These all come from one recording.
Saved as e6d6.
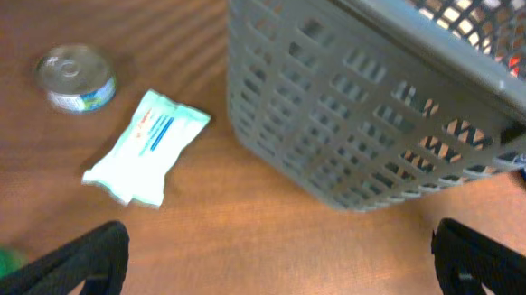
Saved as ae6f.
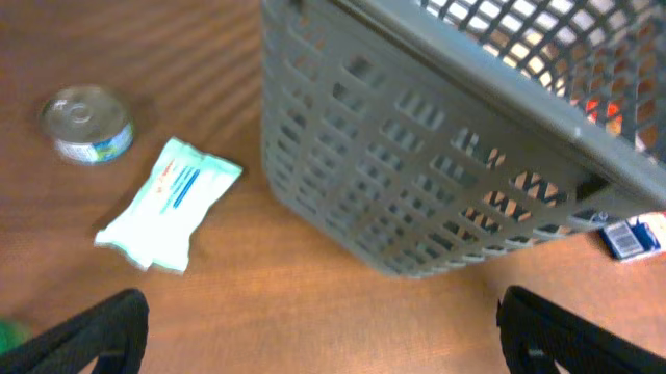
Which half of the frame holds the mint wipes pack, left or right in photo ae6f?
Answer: Left
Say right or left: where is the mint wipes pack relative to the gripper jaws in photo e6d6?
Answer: Left
